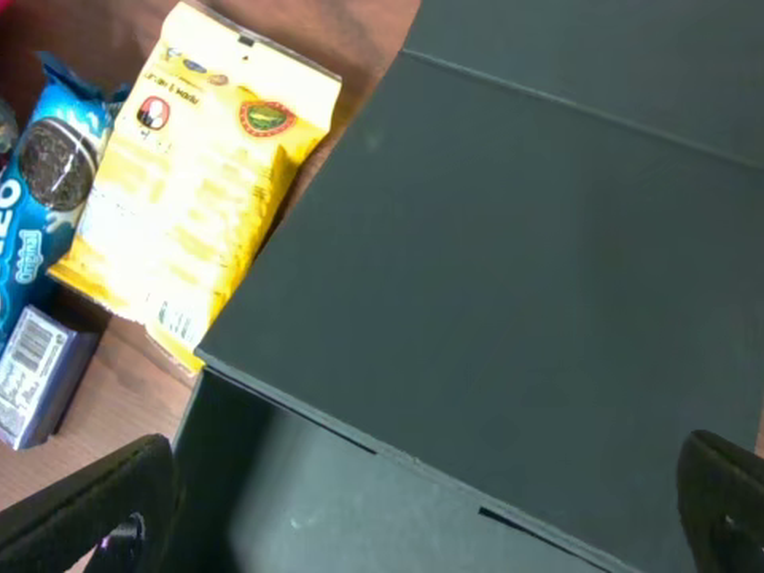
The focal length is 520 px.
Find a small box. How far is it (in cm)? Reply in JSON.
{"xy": [34, 374], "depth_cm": 28.9}
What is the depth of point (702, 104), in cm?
23.5
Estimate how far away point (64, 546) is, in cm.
7.0
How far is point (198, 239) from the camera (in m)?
0.26
